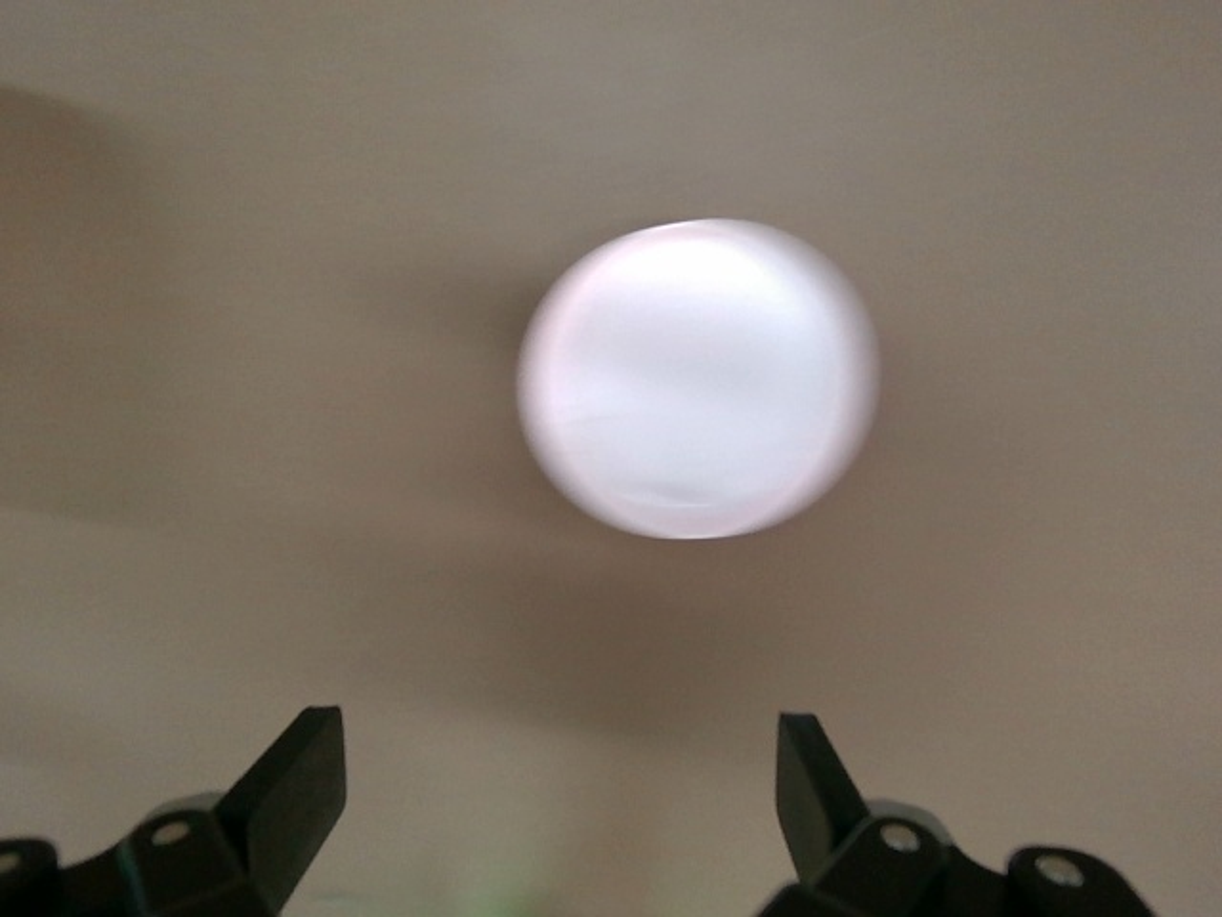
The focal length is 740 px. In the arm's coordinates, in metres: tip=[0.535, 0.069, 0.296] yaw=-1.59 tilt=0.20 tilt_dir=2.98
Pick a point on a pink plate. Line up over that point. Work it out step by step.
Pink plate: at (697, 377)
Spot straight below the gripper: (605, 412)
Gap right in the image: about 0.055 m
Gap up in the image: about 0.020 m
Image right, in the arm's axes = (cos(yaw), sin(yaw)) = (cos(-1.59), sin(-1.59)) = (-0.019, -1.000)
Image up, in the arm's axes = (-sin(yaw), cos(yaw)) = (1.000, -0.019)
Move = gap right * image right + gap up * image up = 0.055 * (-0.019, -1.000) + 0.020 * (1.000, -0.019) = (0.019, -0.055) m
Target = tip + move = (0.535, 0.069) + (0.019, -0.055) = (0.554, 0.014) m
Length of the move = sqrt(0.019^2 + (-0.055)^2) = 0.058 m
Lined up already (within 0.02 m)? 0.058 >= 0.02, so no
